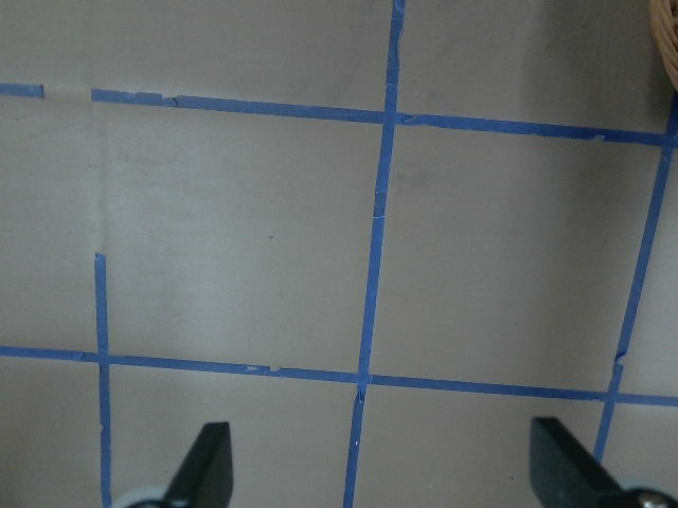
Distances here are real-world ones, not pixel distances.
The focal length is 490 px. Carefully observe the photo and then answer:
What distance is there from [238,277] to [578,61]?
0.339 meters

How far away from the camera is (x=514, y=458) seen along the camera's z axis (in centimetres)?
48.4

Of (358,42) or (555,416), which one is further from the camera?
(555,416)

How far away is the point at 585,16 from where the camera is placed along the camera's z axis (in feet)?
1.280

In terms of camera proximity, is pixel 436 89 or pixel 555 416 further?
pixel 555 416

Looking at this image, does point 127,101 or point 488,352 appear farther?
point 488,352

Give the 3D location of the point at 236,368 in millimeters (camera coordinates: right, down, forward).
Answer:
(-99, 109, 465)

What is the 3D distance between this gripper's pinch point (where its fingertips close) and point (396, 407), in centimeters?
32.8

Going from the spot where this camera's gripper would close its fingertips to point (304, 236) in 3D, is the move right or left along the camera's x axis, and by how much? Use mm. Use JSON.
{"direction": "left", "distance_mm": 44}

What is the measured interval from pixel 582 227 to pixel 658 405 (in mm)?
198

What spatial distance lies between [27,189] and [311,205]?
25.0 centimetres

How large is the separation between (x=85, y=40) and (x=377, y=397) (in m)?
0.401

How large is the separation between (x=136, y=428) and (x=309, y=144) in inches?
12.70

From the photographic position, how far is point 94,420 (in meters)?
0.481

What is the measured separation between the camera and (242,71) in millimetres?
404

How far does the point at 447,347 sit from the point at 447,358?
0.035 feet

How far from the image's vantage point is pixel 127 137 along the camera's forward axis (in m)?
0.418

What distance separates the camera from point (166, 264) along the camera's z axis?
1.454 feet

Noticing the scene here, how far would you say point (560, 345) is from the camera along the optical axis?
1.497 feet

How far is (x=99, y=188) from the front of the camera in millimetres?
428

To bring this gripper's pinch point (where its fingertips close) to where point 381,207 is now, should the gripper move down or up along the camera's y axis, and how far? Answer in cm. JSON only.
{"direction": "up", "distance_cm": 9.8}

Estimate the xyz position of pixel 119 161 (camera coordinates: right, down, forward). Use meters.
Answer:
(-0.191, -0.080, 0.423)

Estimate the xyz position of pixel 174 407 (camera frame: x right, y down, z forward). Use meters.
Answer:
(-0.161, 0.149, 0.476)

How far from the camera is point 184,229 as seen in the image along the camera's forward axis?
17.14 inches

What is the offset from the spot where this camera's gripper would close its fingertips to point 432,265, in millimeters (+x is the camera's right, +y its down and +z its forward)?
(70, -48, 280)
